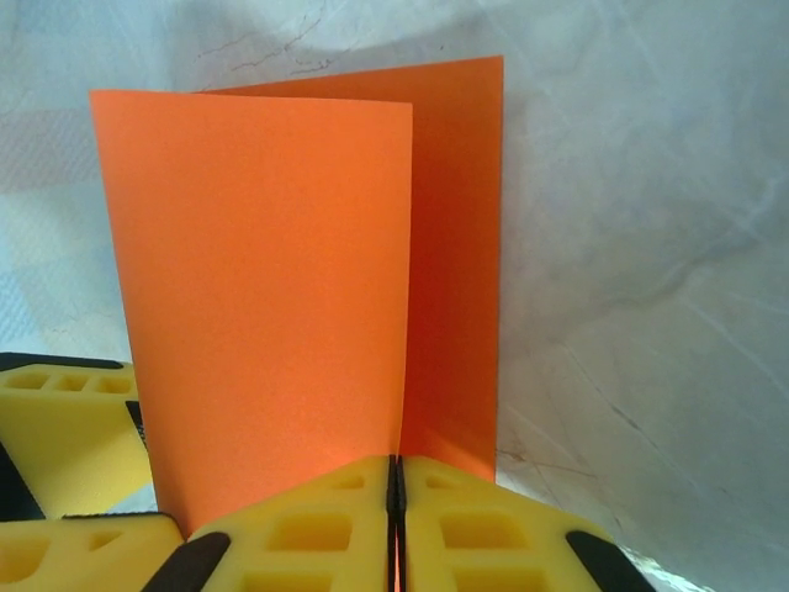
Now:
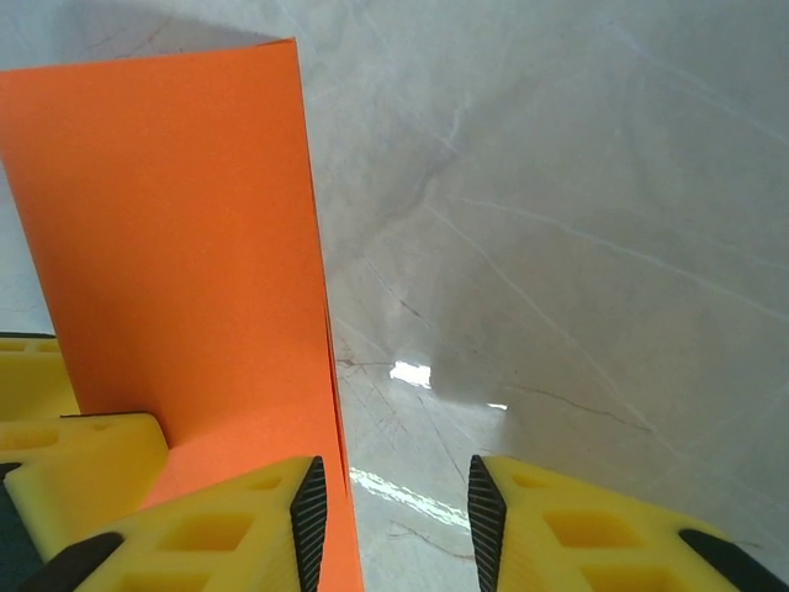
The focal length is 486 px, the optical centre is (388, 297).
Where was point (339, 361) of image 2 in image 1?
[503, 453]
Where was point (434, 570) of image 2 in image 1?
out of view
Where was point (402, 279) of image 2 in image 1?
[621, 381]
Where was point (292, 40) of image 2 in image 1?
[498, 58]
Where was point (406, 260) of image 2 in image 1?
[632, 361]
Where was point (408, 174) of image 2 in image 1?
[661, 255]
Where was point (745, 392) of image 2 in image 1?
out of view
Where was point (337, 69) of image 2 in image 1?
[566, 104]
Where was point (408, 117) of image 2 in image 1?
[678, 180]
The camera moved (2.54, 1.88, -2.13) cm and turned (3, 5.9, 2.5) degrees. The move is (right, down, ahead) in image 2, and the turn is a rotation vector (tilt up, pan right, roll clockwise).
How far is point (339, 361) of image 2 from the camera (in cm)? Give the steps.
In image 1: (503, 453)
Lens distortion: small
Without the rotation = (503, 453) rotated by (-3, -5.9, -2.5) degrees = (460, 474)
Parallax in x = 460 − 339 = 121 px
Pixels from centre = 460 − 388 = 72 px
Depth = (focal length × move right − pixels from centre × move ahead) ÷ parallax = (486 × 2.54 − 72 × (-2.13)) ÷ 121 = (1234.44 − (-153.36)) ÷ 121 = 1387.8 ÷ 121 = 11.5 cm
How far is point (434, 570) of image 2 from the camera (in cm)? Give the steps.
In image 1: out of view, so can't triangulate
Depth by eye ≈ 12.0 cm
